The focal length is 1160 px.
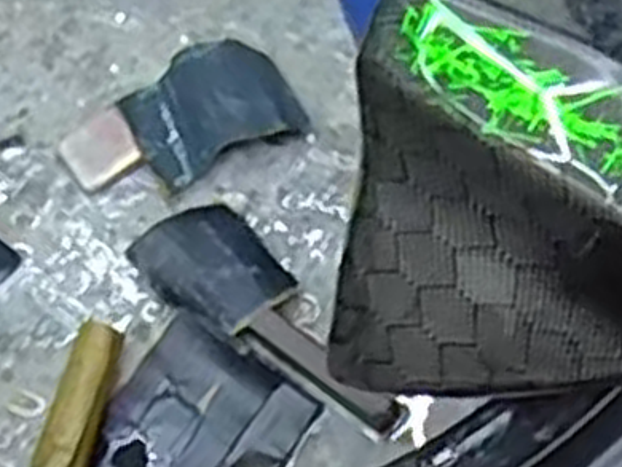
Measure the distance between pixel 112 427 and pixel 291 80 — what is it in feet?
0.779

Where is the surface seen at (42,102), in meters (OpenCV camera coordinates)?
(-0.165, -0.081, 0.727)

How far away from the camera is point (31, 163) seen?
710 millimetres

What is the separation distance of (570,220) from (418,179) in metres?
0.056

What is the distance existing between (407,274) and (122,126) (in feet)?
1.171

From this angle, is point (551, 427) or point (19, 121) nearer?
point (551, 427)

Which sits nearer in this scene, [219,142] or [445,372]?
[445,372]

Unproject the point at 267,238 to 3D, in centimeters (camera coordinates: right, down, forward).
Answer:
(-2.5, 0.3, 68.5)

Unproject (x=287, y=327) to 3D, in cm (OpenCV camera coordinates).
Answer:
(-1.2, 5.2, 64.8)

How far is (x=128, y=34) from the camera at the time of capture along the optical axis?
29.46 inches

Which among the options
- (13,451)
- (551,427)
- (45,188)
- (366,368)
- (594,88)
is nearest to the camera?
(594,88)

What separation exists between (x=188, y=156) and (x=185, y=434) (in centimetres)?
15.8

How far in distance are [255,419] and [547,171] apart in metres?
0.335

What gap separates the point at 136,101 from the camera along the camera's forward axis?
2.304ft

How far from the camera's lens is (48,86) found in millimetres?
732

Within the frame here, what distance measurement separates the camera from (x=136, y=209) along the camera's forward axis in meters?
0.689

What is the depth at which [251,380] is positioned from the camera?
643 mm

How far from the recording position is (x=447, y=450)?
0.392 meters

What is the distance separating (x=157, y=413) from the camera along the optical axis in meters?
0.641

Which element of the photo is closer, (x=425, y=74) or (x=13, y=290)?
(x=425, y=74)

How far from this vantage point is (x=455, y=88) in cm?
35.1

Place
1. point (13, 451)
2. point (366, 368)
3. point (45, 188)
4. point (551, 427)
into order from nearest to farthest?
1. point (551, 427)
2. point (366, 368)
3. point (13, 451)
4. point (45, 188)

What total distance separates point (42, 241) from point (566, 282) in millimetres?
400
